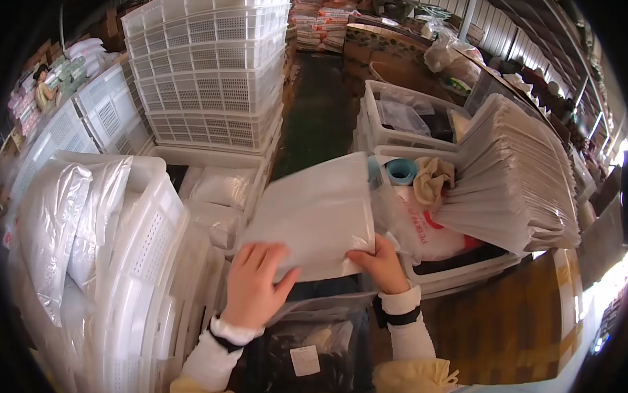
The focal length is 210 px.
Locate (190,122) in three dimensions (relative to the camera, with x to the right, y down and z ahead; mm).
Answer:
(-506, -305, 726)

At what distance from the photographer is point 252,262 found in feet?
0.81

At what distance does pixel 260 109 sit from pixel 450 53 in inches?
52.48

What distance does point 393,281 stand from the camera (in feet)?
0.97

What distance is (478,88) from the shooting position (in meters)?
0.83

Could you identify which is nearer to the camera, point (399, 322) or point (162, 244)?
point (162, 244)

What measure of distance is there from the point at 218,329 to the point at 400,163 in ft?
1.82

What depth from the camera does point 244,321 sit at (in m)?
0.22

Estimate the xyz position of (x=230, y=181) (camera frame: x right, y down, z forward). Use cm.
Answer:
(-31.2, -5.6, 75.1)

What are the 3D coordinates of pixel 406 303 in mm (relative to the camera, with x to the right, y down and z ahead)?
(148, 172, 286)

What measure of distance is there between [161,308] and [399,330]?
0.38m

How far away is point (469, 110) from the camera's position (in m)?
0.90

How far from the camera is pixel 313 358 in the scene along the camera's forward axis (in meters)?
0.32

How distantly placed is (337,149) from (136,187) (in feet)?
4.22

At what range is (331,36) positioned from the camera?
2821 millimetres

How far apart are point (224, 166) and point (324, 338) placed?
2.403ft

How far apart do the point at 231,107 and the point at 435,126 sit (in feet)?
2.57

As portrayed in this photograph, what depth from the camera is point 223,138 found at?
2.573ft

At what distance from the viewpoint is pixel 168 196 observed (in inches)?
9.36
